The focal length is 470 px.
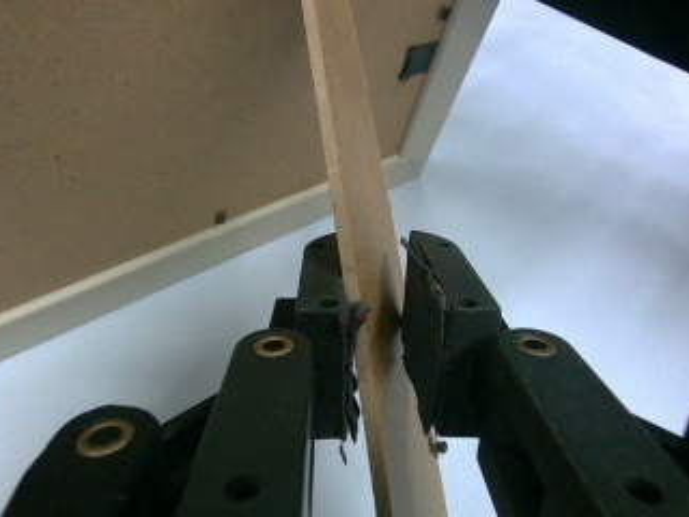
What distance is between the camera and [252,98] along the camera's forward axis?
0.535 ft

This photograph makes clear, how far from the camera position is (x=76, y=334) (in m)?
0.18

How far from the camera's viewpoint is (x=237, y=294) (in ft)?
0.68

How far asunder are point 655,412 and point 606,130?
0.678 feet

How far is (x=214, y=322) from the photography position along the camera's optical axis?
19.6 cm

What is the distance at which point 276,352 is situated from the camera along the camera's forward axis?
0.07 metres

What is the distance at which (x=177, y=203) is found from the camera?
0.18 metres

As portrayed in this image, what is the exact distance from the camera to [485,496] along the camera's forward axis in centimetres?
17.0

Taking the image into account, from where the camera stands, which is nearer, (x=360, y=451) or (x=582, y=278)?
(x=360, y=451)

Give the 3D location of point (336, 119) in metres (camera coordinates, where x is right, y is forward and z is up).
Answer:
(-0.002, 0.095, 0.028)

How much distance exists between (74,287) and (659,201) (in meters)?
0.32

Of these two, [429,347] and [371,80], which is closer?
[429,347]

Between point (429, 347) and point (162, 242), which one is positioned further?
point (162, 242)

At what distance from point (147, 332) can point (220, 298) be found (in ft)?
0.11

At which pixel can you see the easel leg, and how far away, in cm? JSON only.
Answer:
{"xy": [362, 246], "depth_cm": 9.3}

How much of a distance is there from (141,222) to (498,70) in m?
0.29

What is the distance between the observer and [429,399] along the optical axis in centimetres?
8.3

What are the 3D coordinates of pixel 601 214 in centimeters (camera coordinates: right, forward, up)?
(15.0, 27.4, 2.6)
